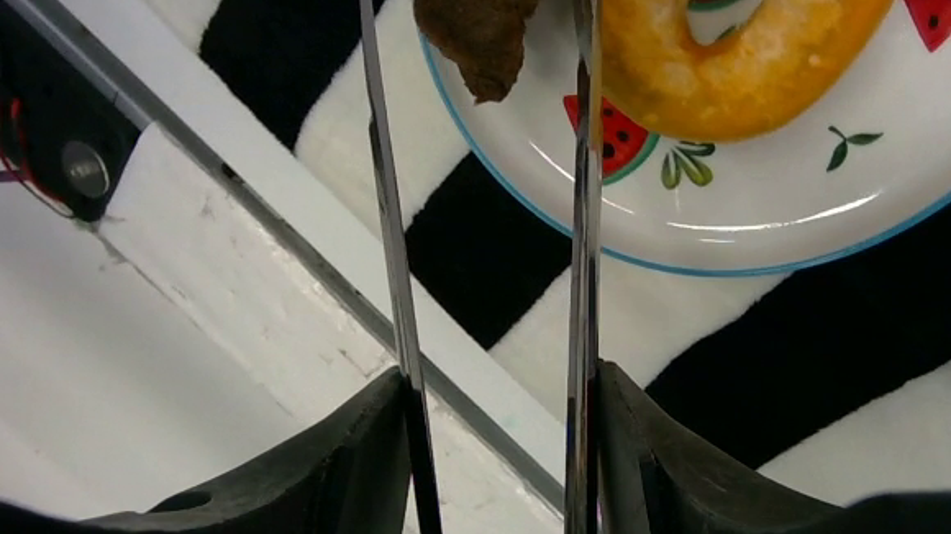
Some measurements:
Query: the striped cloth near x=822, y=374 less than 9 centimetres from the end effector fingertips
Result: no
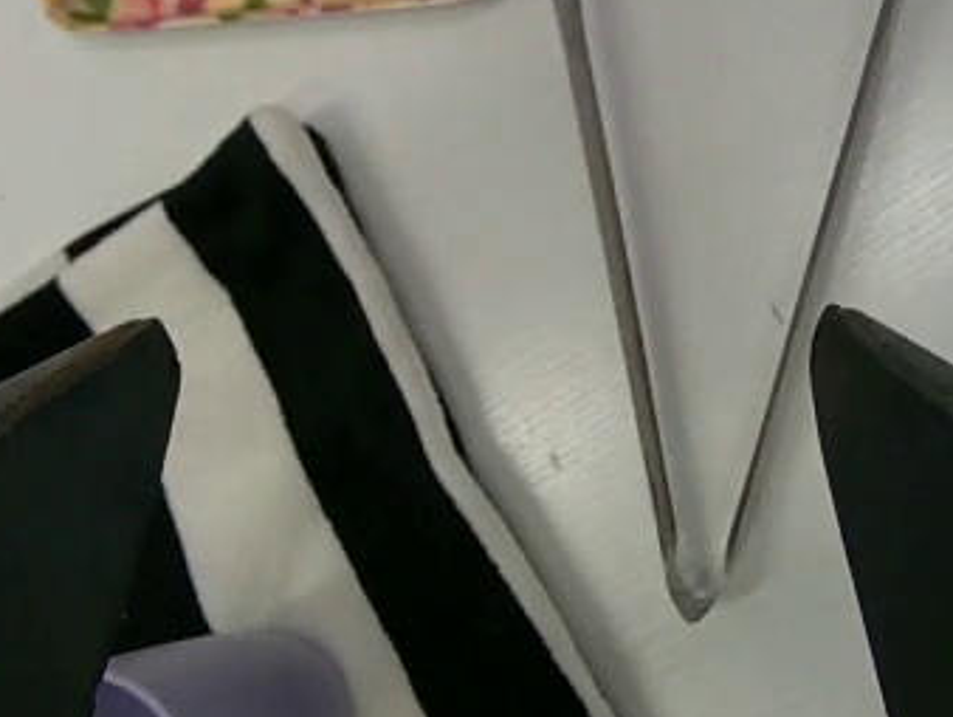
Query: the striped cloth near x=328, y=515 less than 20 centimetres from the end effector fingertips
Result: no
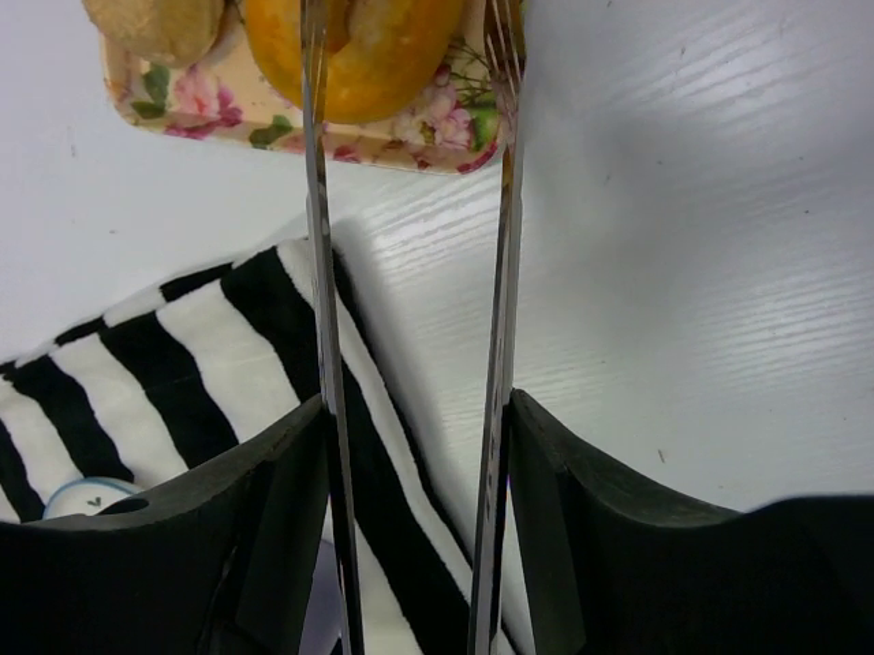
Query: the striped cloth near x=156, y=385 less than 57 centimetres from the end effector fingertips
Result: yes
